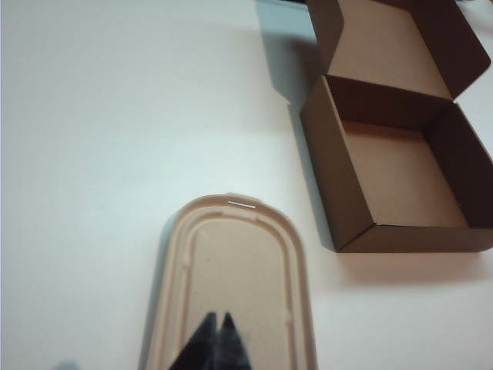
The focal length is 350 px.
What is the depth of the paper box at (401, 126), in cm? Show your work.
Real span ≈ 21.8 cm
Opposite edges: (303, 126), (471, 126)
Span in pixels = 471 − 303 = 168 px
Depth = focal length × real span / span in pixels = 350 × 21.8 / 168 = 45.4 cm
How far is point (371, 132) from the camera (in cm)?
46.3
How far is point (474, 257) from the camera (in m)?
0.40
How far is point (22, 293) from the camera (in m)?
0.24
